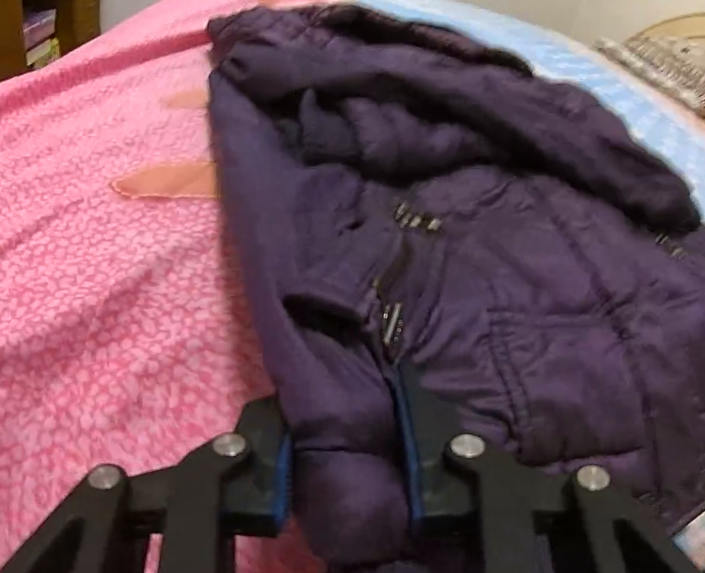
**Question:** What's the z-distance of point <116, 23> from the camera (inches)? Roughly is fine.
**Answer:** Around 67 inches.

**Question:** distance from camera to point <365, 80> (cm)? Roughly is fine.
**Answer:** Around 26 centimeters.

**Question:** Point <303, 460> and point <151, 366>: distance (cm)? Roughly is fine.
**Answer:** Around 9 centimeters.

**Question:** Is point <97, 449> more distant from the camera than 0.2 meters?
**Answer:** No.

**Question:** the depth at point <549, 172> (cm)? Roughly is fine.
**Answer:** Around 26 centimeters.

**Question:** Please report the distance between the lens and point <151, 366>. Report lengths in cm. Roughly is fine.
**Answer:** Around 16 centimeters.

